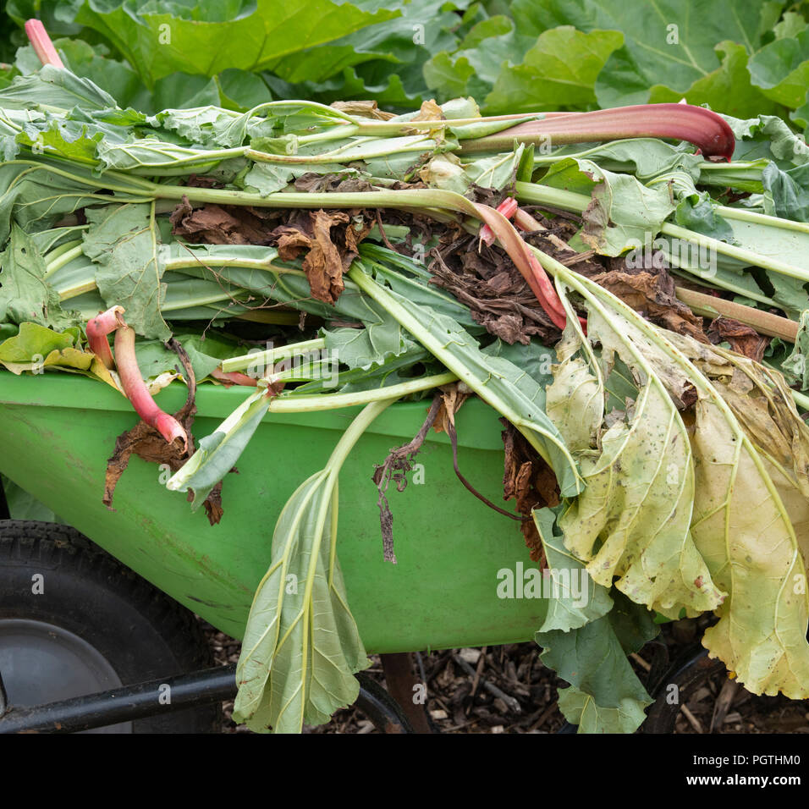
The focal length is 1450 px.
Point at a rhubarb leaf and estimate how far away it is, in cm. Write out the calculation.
Pixel: (302, 613)
Edge pixels: (282, 732), (368, 405)
Apparent size = sqrt((368 - 282)^2 + (732 - 405)^2) = 338 px
True size: about 30.7 cm
Distance from the camera = focal length * true size / apparent size = 1450 * 30.7 / 338 = 131.7 cm
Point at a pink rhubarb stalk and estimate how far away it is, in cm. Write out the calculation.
Pixel: (619, 128)
Edge pixels: (461, 145), (728, 125)
Apparent size = sqrt((728 - 461)^2 + (145 - 125)^2) = 268 px
True size: about 26.6 cm
Distance from the camera = focal length * true size / apparent size = 1450 * 26.6 / 268 = 143.9 cm
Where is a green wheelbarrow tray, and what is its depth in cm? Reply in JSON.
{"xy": [273, 465], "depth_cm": 134.5}
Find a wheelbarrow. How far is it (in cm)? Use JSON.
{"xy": [151, 569], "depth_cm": 142.0}
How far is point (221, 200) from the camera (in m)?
1.401
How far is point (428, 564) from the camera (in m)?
1.376
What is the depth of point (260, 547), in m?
1.373
